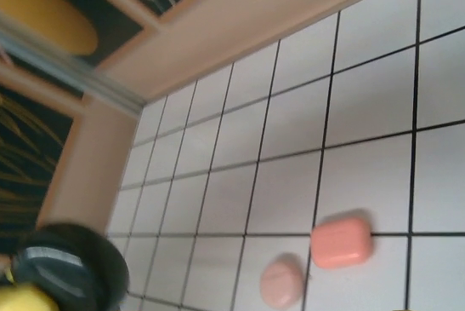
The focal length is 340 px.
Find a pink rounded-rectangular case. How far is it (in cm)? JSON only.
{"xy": [342, 242], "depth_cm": 30.7}
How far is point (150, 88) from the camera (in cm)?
75.5
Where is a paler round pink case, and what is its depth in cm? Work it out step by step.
Pixel: (282, 282)
Edge pixels: (281, 260), (281, 309)
Span in the image = 309 - 260 = 49 px
Real span ≈ 4.9 cm
Distance from the camera = focal length · real span / span in the image = 340 · 4.9 / 49 = 34.0 cm
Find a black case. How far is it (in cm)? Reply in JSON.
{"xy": [71, 270], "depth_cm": 13.2}
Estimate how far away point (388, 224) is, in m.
0.303
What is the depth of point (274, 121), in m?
0.452
